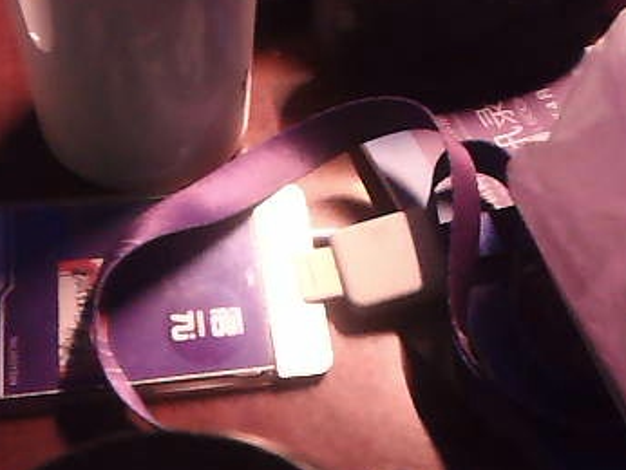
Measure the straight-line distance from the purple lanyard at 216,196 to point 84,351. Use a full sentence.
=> Point 84,351 lies at a distance from the purple lanyard at 216,196 of about 5.8 cm.
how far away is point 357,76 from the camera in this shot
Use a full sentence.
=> Point 357,76 sits 26.7 cm from the camera.
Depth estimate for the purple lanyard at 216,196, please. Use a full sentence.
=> From the viewpoint of this photo, the purple lanyard at 216,196 is 23.7 cm away.
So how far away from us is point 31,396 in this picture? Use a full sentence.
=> Point 31,396 lies at roughly 20.7 cm from the camera.
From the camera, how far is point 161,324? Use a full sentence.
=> Measured from the camera, point 161,324 is 22.0 cm away.
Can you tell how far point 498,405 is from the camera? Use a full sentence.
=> Point 498,405 appears at a camera distance of 21.5 cm.
